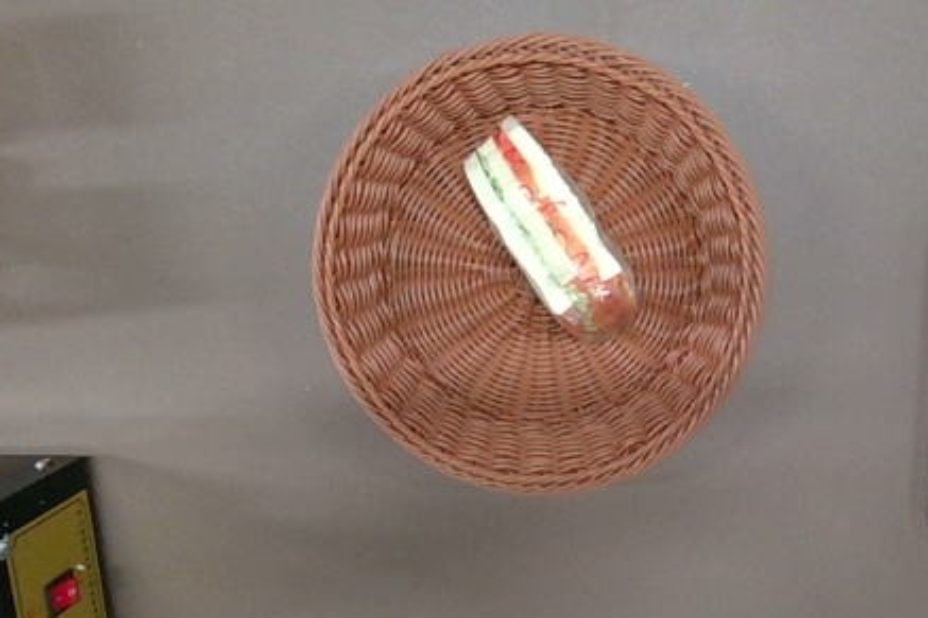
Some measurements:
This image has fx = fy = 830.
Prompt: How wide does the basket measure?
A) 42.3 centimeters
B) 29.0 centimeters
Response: B

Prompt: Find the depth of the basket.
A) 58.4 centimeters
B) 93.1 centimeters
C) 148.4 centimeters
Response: A

